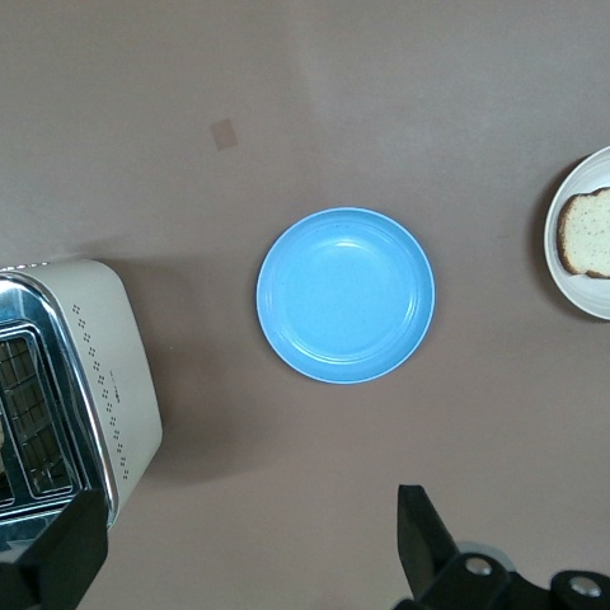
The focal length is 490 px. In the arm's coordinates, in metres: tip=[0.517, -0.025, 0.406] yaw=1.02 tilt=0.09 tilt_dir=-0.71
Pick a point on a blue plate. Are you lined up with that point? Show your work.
Blue plate: at (346, 286)
Going straight down, the gripper lands at: (281, 302)
Offset right in the picture ≈ 0.074 m
Offset up in the picture ≈ 0.017 m
Picture right, in the arm's axes = (cos(yaw), sin(yaw)) = (cos(1.02), sin(1.02)) = (0.523, 0.852)
Picture up, in the arm's axes = (-sin(yaw), cos(yaw)) = (-0.852, 0.523)
Move = offset right × picture right + offset up × picture up = 0.074 × (0.523, 0.852) + 0.017 × (-0.852, 0.523) = (0.024, 0.072) m
Goal = tip + move = (0.517, -0.025) + (0.024, 0.072) = (0.541, 0.047) m
Distance to move = √(0.024² + 0.072²) = 0.076 m
Lined up (within 0.02 m)? 0.076 ≥ 0.02, so no
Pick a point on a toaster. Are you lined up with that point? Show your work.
Toaster: at (46, 336)
Going straight down, the gripper lands at: (281, 302)
Offset right in the picture ≈ -0.187 m
Offset up in the picture ≈ 0.005 m, after correcting for the viewing angle (in raw pixels, the point is below the landing spot)
Picture right, in the arm's axes = (cos(yaw), sin(yaw)) = (cos(1.02), sin(1.02)) = (0.523, 0.852)
Picture up, in the arm's axes = (-sin(yaw), cos(yaw)) = (-0.852, 0.523)
Move = offset right × picture right + offset up × picture up = -0.187 × (0.523, 0.852) + 0.005 × (-0.852, 0.523) = (-0.102, -0.157) m
Goal = tip + move = (0.517, -0.025) + (-0.102, -0.157) = (0.415, -0.182) m
Distance to move = √((-0.102)² + (-0.157)²) = 0.187 m
Lined up (within 0.02 m)? 0.187 ≥ 0.02, so no
